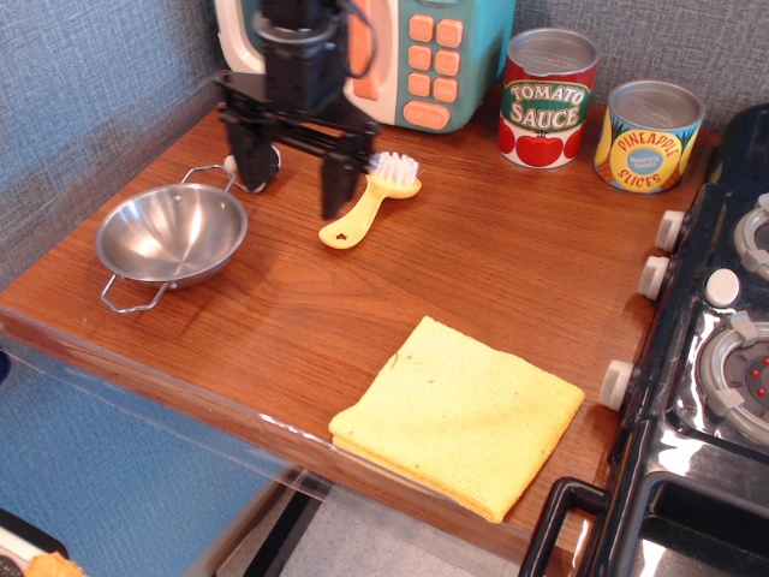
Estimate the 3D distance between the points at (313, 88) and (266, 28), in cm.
3.8
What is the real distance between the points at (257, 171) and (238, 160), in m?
0.015
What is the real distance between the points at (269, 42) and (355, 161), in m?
0.077
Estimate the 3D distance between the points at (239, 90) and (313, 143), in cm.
4.9
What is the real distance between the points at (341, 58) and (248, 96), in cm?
5.5
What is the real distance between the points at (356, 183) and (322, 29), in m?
0.096
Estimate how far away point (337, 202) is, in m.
0.411
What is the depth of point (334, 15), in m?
0.373
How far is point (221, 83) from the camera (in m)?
0.404
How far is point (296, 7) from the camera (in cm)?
34.5
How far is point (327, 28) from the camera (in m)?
0.359
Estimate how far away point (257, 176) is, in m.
0.439
